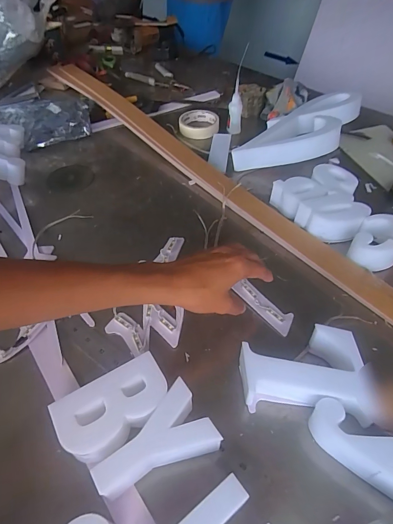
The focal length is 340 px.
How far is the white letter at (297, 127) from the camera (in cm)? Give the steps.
Endpoints: (233, 168), (361, 104)
True size ≈ 28.5 cm
Size in pixels = sqrt((361 - 233)^2 + (168 - 104)^2) = 143 px
Depth = focal length * true size / size in pixels = 340 * 28.5 / 143 = 67.8 cm
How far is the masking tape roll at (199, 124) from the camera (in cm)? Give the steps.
Endpoints: (178, 124), (219, 124)
True size ≈ 9.2 cm
Size in pixels = 219 - 178 = 41 px
Depth = focal length * true size / size in pixels = 340 * 9.2 / 41 = 76.3 cm
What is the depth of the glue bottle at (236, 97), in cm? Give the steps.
Endpoints: (247, 43), (238, 134)
True size ≈ 19.0 cm
Size in pixels = sqrt((247 - 238)^2 + (134 - 43)^2) = 91 px
Depth = focal length * true size / size in pixels = 340 * 19.0 / 91 = 71.0 cm
